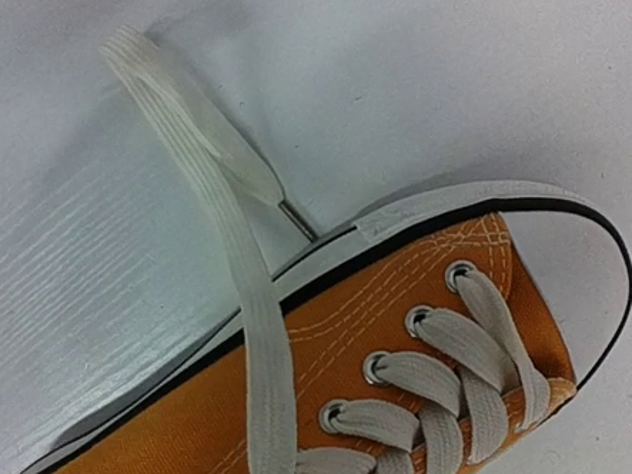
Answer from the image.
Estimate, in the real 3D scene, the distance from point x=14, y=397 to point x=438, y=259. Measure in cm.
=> 16.1 cm
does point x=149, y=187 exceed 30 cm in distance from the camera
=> nope
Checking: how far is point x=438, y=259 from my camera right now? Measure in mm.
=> 136 mm
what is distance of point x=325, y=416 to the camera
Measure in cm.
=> 12.1 cm
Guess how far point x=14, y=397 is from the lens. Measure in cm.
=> 15.7 cm
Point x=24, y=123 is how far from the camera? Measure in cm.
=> 16.0 cm
